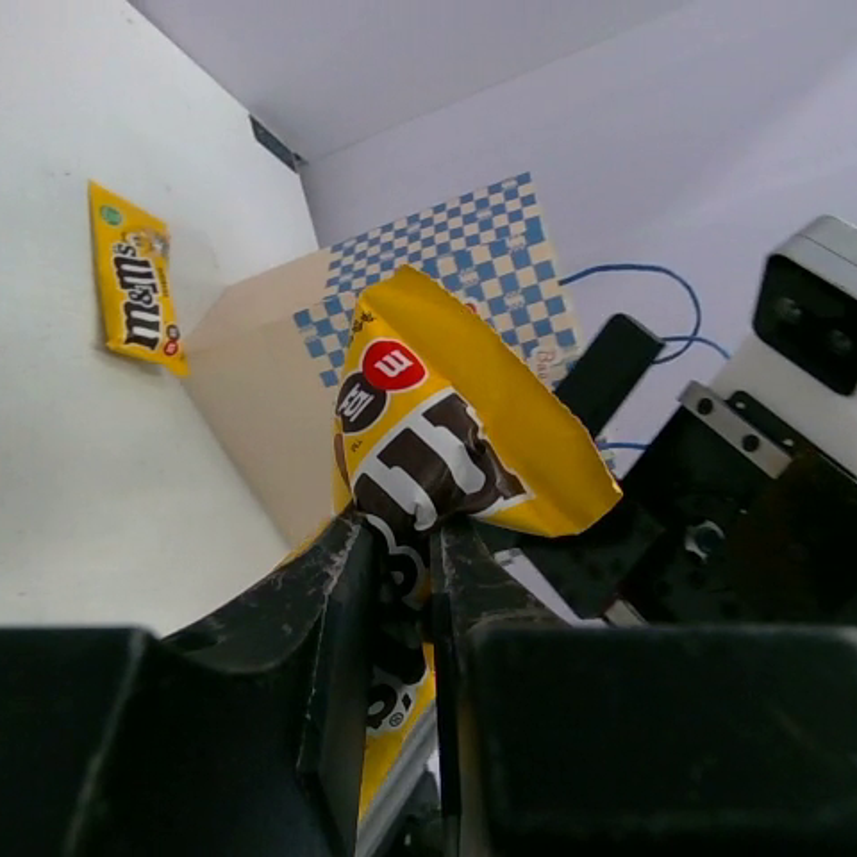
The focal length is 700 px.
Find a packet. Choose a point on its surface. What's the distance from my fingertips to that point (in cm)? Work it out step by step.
Where the fingertips would meet: pixel (405, 514), depth ≈ 14.9 cm
Packet: pixel (133, 240), depth ≈ 48.6 cm
Forward = object depth − fingertip depth = 48.6 − 14.9 = 33.7 cm
Right of the fingertips ≈ -20.3 cm
Down from the fingertips ≈ -15.3 cm
Straight-line distance = √(forward² + right² + down²) = √(33.7² + (-20.3)² + (-15.3)²) = 42.2 cm
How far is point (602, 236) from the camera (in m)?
0.867
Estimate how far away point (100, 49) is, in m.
0.542
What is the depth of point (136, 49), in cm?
59.3
